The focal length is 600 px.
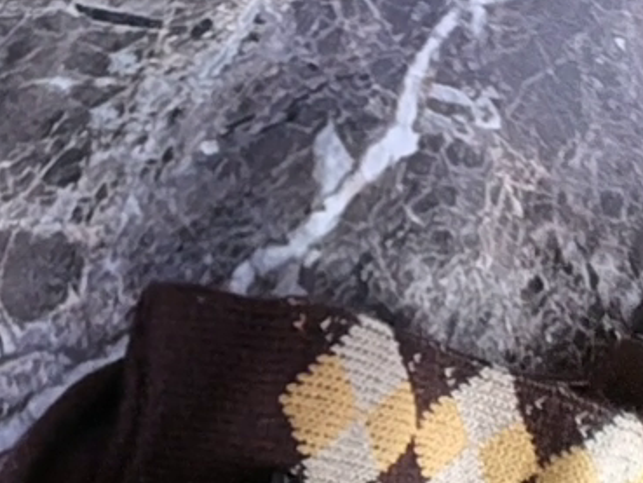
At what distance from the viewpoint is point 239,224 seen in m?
0.107

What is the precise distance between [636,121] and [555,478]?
0.353 ft

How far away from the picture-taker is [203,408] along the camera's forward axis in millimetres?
87

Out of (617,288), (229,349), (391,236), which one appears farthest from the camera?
(617,288)

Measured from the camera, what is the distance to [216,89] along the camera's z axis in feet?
0.352

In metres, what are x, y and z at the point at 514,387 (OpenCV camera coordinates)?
(0.037, 0.028, 0.109)

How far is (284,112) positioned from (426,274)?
0.143ft

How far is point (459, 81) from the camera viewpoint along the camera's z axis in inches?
5.16

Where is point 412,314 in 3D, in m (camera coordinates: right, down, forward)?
(0.018, 0.015, 0.120)

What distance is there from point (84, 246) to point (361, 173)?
55 millimetres

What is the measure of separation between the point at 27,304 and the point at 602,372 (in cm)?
13.3

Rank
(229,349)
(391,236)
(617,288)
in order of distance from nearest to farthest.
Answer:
(229,349) < (391,236) < (617,288)

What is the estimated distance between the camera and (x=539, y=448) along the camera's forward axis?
10.6 cm

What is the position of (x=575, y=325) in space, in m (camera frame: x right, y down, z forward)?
(0.063, 0.021, 0.140)

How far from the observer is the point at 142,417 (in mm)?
84

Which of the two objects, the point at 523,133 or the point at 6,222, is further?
the point at 523,133

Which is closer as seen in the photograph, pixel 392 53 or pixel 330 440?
pixel 330 440

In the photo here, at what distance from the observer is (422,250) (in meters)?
0.122

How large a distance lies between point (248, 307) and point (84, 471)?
0.039 metres

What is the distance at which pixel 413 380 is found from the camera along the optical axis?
4.02 inches

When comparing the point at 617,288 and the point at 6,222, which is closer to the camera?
the point at 6,222

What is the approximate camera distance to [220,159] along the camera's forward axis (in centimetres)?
10.6

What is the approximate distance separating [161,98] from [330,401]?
60 millimetres
